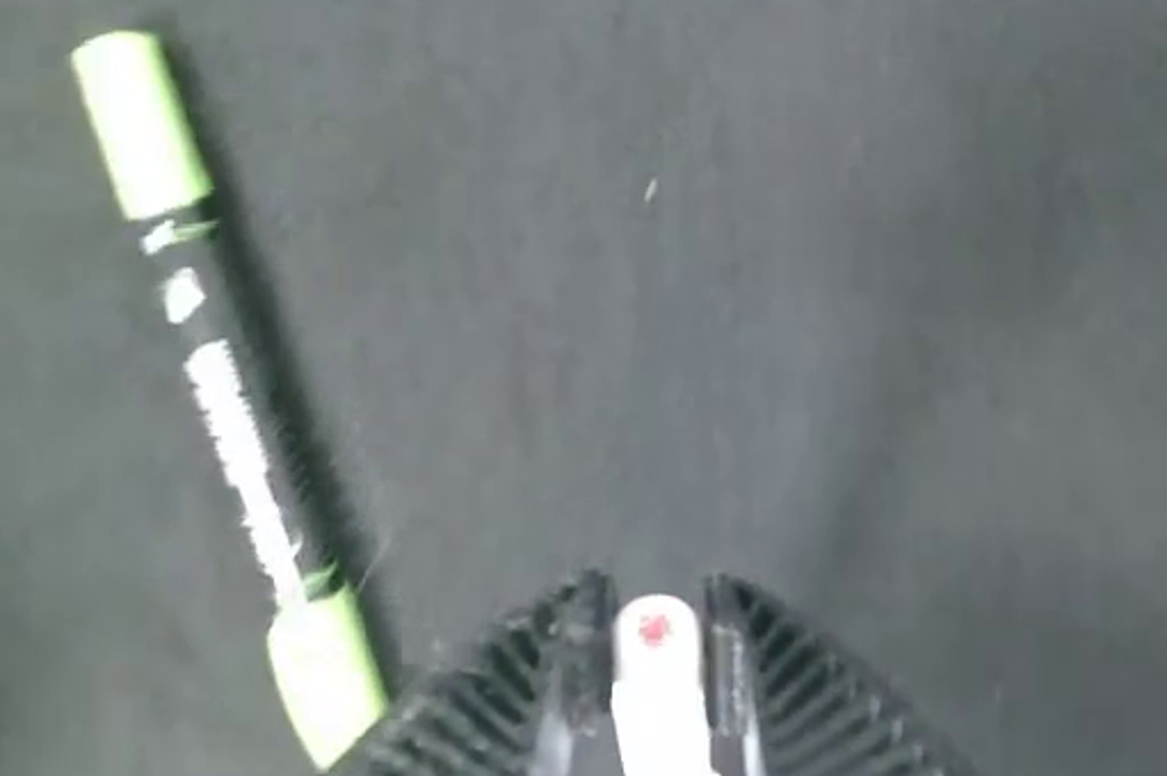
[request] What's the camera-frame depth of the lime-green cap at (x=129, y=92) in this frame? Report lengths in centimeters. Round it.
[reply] The camera is 17 centimeters from the lime-green cap at (x=129, y=92).
